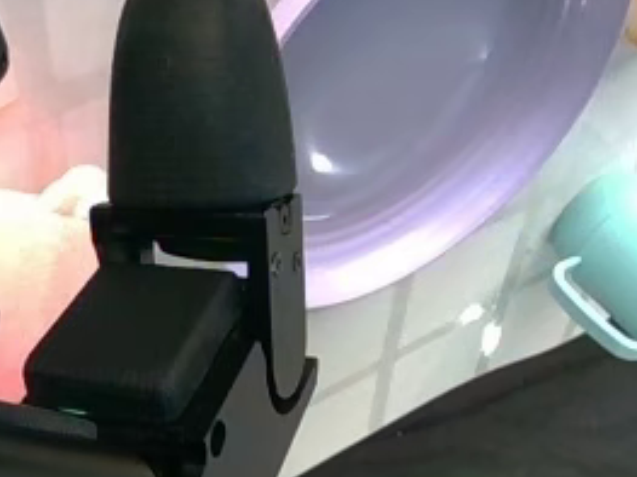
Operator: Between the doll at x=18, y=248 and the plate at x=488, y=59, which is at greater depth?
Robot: The plate lies farther out.
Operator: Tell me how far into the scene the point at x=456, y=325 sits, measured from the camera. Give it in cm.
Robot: It's 57.7 centimeters away.
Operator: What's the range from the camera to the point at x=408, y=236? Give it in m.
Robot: Maybe 0.440 meters.
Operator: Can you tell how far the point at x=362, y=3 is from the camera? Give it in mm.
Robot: The depth is 344 millimeters.
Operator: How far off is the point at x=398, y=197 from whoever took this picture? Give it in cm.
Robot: 43.4 centimeters or so.
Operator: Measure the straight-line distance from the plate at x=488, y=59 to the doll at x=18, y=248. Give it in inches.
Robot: Around 9.3 inches, point to point.
